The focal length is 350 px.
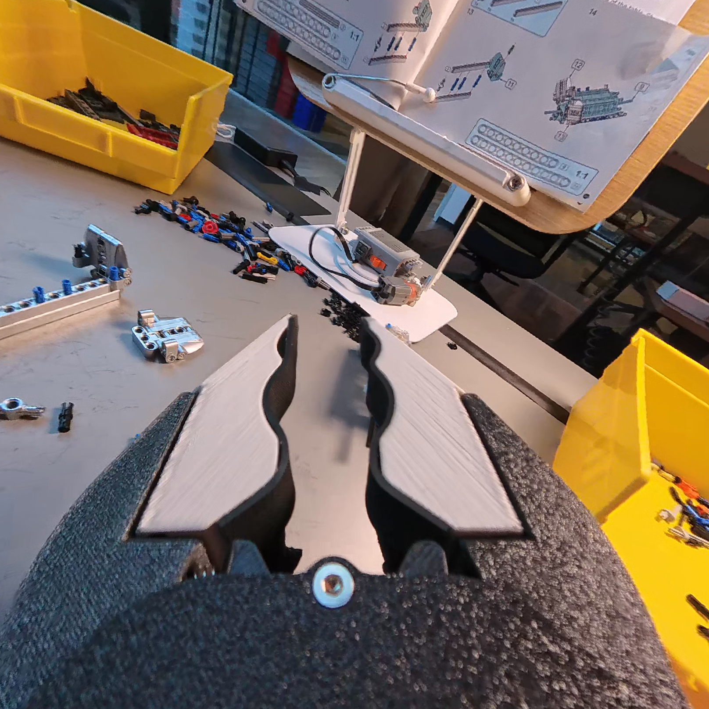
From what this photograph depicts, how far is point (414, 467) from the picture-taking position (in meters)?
0.076

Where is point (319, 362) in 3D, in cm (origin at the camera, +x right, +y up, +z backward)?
(-3.0, -0.7, -28.8)

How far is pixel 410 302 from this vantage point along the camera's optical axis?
425 mm

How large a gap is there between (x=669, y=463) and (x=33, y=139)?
0.716 metres

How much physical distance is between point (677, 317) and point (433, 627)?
1.717 metres

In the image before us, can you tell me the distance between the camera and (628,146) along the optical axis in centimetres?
27.9

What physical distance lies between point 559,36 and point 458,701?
40.3 centimetres

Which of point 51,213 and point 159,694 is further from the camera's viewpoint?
point 51,213

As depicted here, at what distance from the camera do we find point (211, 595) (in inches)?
1.92

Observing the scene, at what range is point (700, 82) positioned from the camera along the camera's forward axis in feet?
0.899

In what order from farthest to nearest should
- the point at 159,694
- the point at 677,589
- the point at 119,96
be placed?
the point at 119,96
the point at 677,589
the point at 159,694

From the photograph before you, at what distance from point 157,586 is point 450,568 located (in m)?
0.050

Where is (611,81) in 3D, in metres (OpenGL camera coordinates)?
(0.190, 0.203, -0.281)

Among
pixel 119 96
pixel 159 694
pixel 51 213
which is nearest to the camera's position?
pixel 159 694

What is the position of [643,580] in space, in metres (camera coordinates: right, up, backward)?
(0.196, -0.155, -0.252)

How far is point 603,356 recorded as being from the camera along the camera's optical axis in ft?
5.319

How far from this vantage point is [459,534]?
0.209 feet

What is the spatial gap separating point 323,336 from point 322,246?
18.2cm

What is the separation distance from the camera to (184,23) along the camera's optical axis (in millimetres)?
4658

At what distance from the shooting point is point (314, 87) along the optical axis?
35.1cm

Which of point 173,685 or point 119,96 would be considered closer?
point 173,685

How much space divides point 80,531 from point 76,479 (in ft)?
0.417
